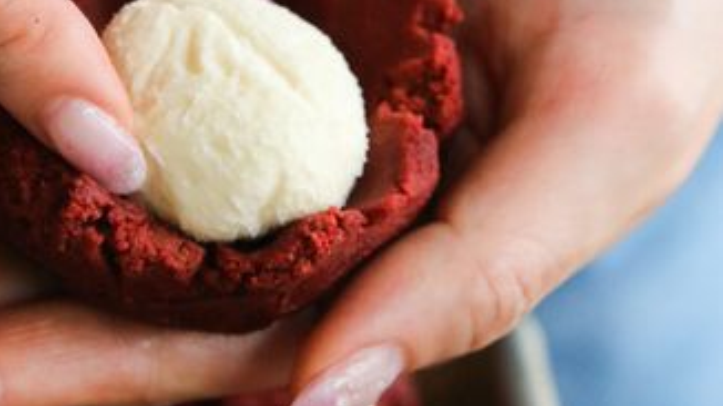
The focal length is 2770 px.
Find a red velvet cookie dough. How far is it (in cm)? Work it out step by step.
Location: (298, 256)
Opposite edges: (27, 256), (453, 3)
Span in pixels = √((453 − 27)² + (256 − 3)²) = 495 px
Physical span ≈ 7.4 cm
Distance from the camera = focal length × physical span ÷ span in pixels = 2770 × 7.4 ÷ 495 = 41.4 cm
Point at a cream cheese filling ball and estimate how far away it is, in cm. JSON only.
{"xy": [236, 109], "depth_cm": 41.7}
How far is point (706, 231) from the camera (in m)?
0.575
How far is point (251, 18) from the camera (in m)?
0.429
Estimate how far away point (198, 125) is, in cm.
41.7
